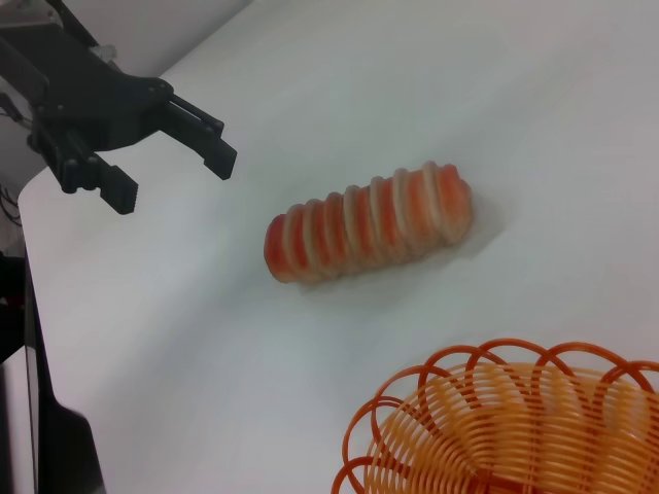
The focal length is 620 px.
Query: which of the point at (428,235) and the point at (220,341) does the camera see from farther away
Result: The point at (220,341).
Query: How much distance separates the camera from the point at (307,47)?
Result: 729 millimetres.
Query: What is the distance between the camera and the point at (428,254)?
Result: 450 millimetres.
